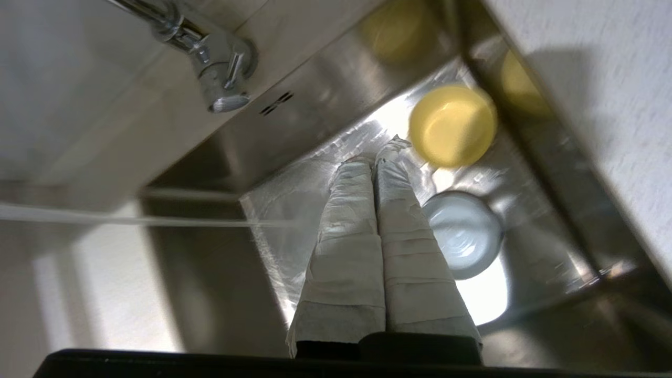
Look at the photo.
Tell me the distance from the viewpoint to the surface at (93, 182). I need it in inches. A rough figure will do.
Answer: around 19in
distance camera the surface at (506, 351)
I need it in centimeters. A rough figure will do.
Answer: around 47cm
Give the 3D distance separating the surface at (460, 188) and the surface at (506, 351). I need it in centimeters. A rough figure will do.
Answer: around 24cm
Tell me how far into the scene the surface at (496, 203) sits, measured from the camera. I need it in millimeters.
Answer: around 492mm
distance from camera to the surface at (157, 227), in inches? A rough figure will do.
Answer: around 19in
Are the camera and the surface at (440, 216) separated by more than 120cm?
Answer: no
